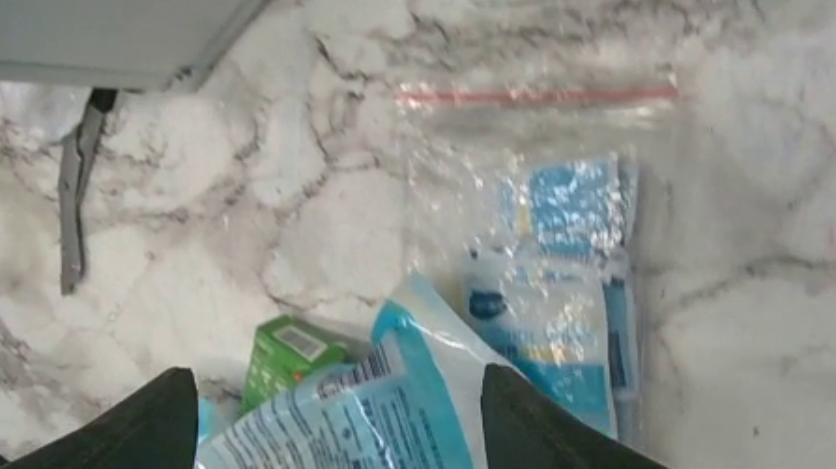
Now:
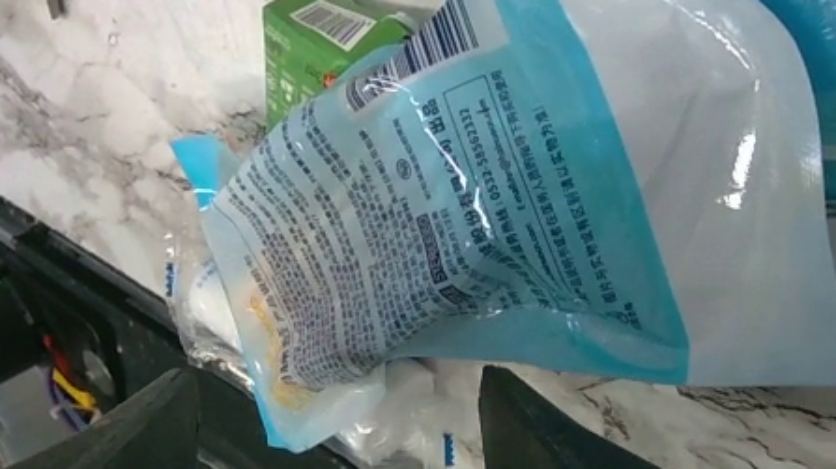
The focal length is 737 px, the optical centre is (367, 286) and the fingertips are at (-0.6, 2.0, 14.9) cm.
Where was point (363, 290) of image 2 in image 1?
out of view
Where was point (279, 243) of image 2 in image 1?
out of view
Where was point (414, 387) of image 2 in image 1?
out of view
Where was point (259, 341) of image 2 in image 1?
out of view
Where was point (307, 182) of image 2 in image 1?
[282, 435]
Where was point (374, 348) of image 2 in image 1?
out of view
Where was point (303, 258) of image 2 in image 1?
out of view
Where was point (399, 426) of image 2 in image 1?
out of view
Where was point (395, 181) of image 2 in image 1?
[341, 439]
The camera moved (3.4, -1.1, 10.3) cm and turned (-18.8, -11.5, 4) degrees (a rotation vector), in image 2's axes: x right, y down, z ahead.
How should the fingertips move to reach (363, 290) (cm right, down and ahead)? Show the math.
Same point in image 1: out of view, so can't triangulate
Depth ~ 14.5 cm
Right of the camera = (x - centre x) * depth / focal length = (363 - 367) * 14.5 / 737 = -0.1 cm
Down from the camera = (y - centre y) * depth / focal length = (290 - 286) * 14.5 / 737 = 0.1 cm
From the fingertips = (right, down, depth) - fingertips = (-0.1, 0.1, 14.5) - (-0.6, 2.0, 14.9) = (0.5, -1.9, -0.4) cm
Between the fingers? maybe
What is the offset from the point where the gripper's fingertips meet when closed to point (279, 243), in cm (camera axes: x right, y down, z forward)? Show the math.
Same point in image 1: out of view, so can't triangulate
Depth ~ 16.3 cm
Right of the camera = (x - centre x) * depth / focal length = (279 - 367) * 16.3 / 737 = -1.9 cm
Down from the camera = (y - centre y) * depth / focal length = (243 - 286) * 16.3 / 737 = -1.0 cm
From the fingertips = (right, down, depth) - fingertips = (-1.9, -1.0, 16.3) - (-0.6, 2.0, 14.9) = (-1.3, -3.0, 1.4) cm
Between the fingers? no
